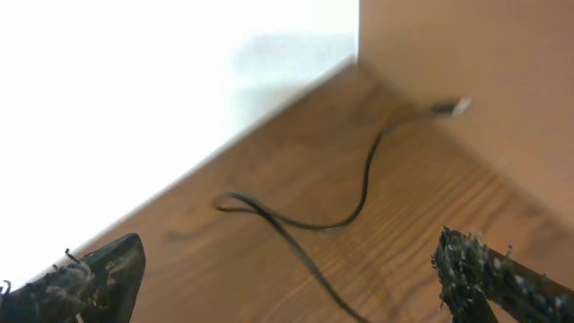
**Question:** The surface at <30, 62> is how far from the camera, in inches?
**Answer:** Approx. 10 in

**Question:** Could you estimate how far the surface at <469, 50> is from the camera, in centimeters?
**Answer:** Approx. 31 cm

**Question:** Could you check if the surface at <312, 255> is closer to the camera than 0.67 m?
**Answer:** Yes

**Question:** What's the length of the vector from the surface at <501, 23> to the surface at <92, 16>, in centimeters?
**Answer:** Approx. 36 cm

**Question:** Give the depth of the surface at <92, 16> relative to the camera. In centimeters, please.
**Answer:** Approx. 24 cm

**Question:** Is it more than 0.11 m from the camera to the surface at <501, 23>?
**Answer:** Yes

